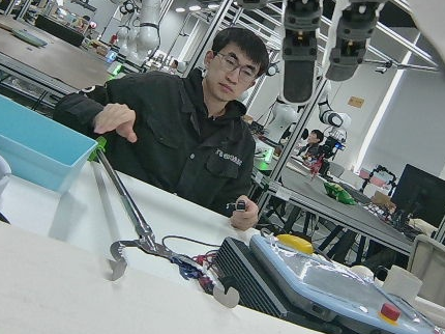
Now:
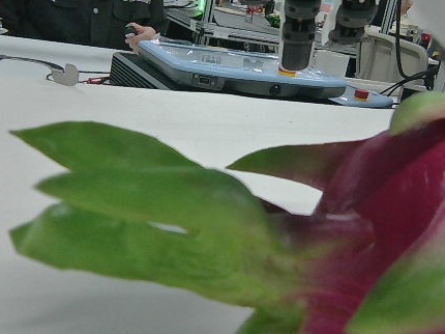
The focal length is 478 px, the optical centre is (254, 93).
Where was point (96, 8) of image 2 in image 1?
[193, 154]
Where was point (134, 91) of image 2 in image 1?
[273, 325]
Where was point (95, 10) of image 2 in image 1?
[192, 156]
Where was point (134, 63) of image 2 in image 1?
[246, 258]
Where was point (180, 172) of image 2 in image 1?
out of view
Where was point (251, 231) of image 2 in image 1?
out of view
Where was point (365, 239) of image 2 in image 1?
out of view
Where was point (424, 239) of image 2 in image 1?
out of view
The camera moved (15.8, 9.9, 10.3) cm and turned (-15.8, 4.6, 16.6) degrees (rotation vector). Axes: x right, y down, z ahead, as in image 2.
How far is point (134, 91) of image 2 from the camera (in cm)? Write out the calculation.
Same point in image 1: (273, 325)
Lens distortion: small
Without the rotation = (273, 325) rotated by (15.8, -4.6, -16.6) degrees = (277, 171)
Disparity in x = 277 - 134 = 143 px
Pixels from centre = 277 - 254 = 23 px
Depth = (focal length × move right - pixels from centre × move ahead) / disparity = (478 × 15.8 - 23 × 10.3) / 143 = (7552.4 - 236.9) / 143 = 7315.5 / 143 = 51.2 cm
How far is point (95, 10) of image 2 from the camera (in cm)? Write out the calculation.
Same point in image 1: (192, 156)
Lens distortion: small
Without the rotation = (192, 156) rotated by (15.8, -4.6, -16.6) degrees = (155, 46)
Disparity in x = 155 - 95 = 60 px
Pixels from centre = 155 - 254 = -99 px
Depth = (focal length × move right - pixels from centre × move ahead) / disparity = (478 × 15.8 - (-99) × 10.3) / 60 = (7552.4 - (-1019.7)) / 60 = 8572.1 / 60 = 142.9 cm
